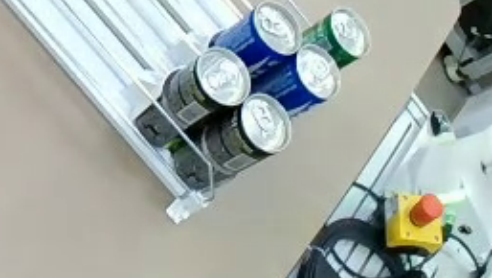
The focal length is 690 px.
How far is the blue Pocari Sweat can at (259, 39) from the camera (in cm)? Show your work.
True span: about 4.6 cm
Opposite edges: (245, 18), (275, 62)
Span in pixels = sqrt((275 - 245)^2 + (62 - 18)^2) = 53 px
Depth = focal length * true span / span in pixels = 690 * 4.6 / 53 = 59.9 cm
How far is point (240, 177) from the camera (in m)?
0.70
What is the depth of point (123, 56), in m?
0.67
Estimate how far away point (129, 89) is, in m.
0.66
